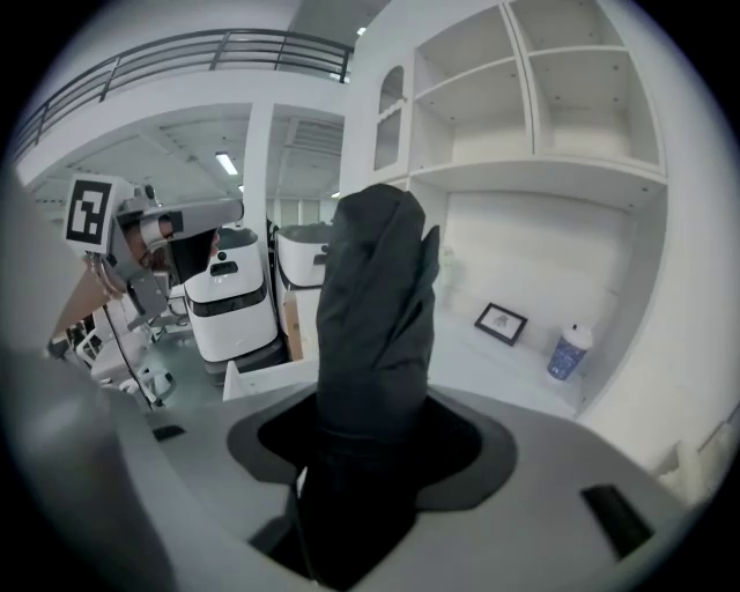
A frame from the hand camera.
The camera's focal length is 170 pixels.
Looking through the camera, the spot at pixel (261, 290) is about 1094 millimeters away.
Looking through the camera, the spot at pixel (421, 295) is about 89 millimeters away.
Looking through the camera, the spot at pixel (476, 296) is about 640 millimeters away.
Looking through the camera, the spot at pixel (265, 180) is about 1319 millimeters away.
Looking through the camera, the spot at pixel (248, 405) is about 63 millimeters away.
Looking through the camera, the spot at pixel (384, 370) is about 80 millimeters away.
